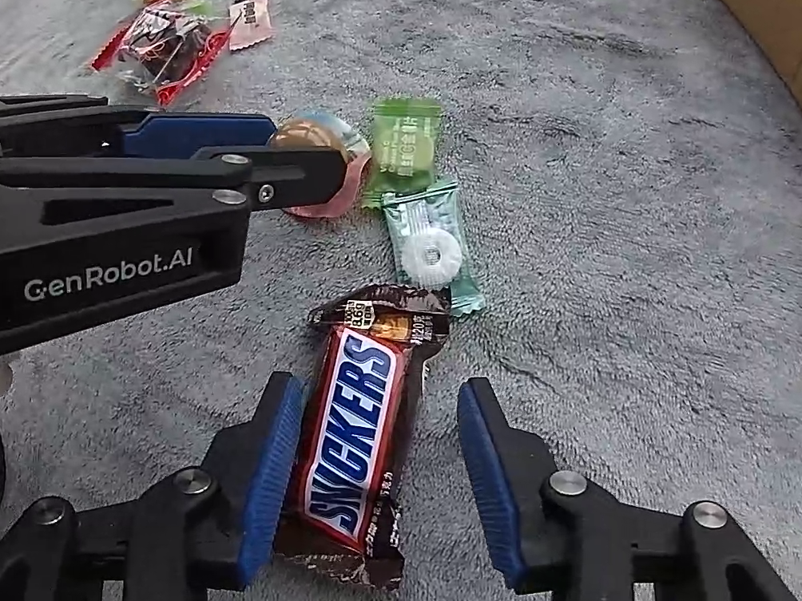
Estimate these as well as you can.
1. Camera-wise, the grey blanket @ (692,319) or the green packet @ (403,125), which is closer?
grey blanket
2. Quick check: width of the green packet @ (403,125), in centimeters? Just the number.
2.1
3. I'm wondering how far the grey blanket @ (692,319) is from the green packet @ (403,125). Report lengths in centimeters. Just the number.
11.7
